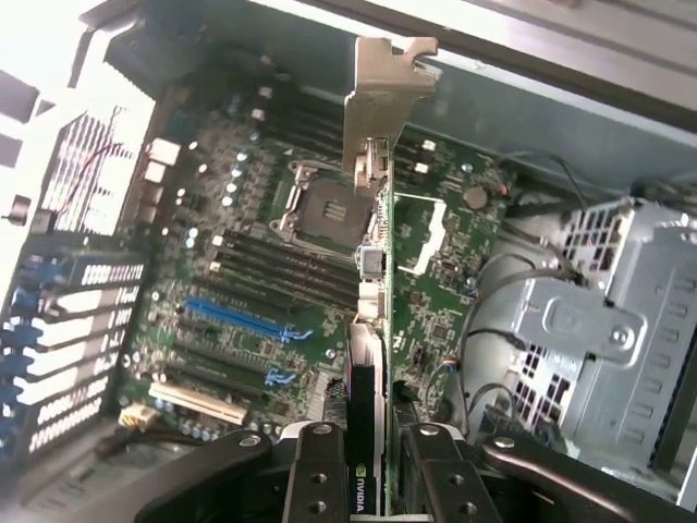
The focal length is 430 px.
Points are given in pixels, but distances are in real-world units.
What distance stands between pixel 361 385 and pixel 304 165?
0.281 meters

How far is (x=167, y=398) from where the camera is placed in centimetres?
37.2

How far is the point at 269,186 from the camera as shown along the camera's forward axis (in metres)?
0.381

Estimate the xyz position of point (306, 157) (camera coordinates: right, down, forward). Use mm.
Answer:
(-36, -97, 380)

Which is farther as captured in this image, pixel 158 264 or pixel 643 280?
pixel 158 264

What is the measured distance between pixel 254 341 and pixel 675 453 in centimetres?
33.3

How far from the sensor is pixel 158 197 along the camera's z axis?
36.8 cm

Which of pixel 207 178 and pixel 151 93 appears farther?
pixel 207 178

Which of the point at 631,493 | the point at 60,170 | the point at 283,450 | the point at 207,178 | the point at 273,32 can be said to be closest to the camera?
the point at 631,493

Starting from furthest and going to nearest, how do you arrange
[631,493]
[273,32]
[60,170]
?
[273,32]
[60,170]
[631,493]

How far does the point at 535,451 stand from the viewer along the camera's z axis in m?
0.095

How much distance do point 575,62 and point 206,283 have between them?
39.4cm

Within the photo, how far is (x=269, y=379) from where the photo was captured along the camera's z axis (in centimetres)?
36.9

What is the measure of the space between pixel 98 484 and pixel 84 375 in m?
0.083

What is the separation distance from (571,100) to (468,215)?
156 millimetres

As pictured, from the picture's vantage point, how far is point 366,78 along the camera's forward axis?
0.116m

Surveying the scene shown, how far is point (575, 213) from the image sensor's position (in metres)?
0.386

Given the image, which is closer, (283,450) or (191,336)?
(283,450)

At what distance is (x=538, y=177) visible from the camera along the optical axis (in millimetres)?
382

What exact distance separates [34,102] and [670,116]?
0.506m

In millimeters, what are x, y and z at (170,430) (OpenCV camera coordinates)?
(-159, 148, 382)

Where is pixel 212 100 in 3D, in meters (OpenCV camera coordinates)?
(-0.120, -0.148, 0.380)

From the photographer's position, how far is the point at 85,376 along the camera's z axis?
337 mm
